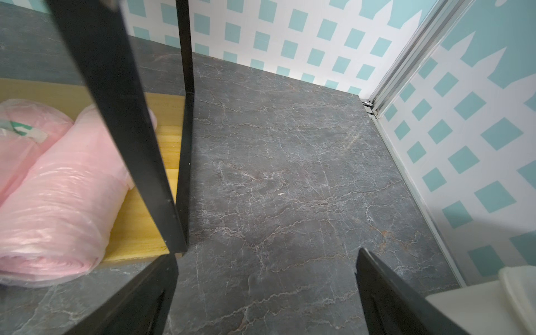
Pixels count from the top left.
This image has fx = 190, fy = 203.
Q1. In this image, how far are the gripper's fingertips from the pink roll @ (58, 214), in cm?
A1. 12.0 cm

